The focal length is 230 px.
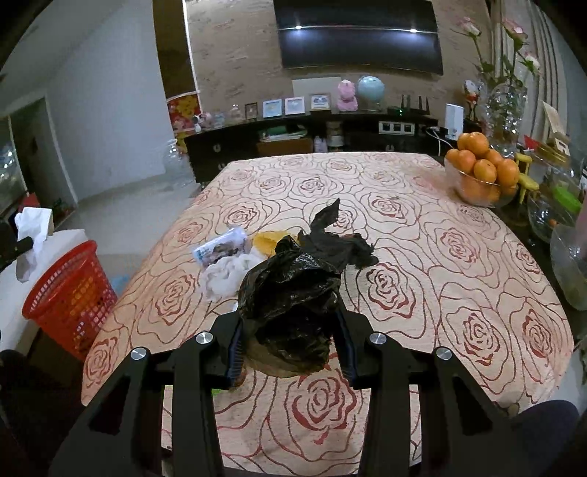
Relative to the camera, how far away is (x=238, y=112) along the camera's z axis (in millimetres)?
1307

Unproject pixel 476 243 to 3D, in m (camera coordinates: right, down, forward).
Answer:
(0.284, 0.002, 0.261)

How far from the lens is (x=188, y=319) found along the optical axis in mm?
227

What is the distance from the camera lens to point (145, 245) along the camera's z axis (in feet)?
3.717

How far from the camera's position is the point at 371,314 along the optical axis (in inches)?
8.24

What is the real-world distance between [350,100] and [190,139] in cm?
107.6

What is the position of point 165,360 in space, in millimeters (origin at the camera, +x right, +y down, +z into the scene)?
(-47, 44, 66)

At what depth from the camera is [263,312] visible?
8.3 cm

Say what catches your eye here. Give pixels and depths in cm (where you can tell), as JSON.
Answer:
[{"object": "rose-patterned tablecloth", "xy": [459, 293], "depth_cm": 20.4}, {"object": "basket", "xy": [69, 290]}, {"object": "crumpled black plastic bag", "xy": [289, 290], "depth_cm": 8.4}, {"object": "clear wrapper", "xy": [220, 249]}, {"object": "black scrap", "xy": [334, 242], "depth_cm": 22.6}]

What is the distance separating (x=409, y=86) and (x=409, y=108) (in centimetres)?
35.5

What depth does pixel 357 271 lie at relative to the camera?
0.258 metres

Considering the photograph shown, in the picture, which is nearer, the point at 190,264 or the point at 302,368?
the point at 302,368

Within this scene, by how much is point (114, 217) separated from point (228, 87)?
1.506m

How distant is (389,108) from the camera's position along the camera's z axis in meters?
1.260

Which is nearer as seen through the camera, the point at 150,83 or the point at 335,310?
the point at 335,310

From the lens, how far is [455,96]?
1.209 meters

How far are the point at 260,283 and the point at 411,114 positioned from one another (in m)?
1.514

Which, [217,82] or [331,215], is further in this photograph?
[217,82]
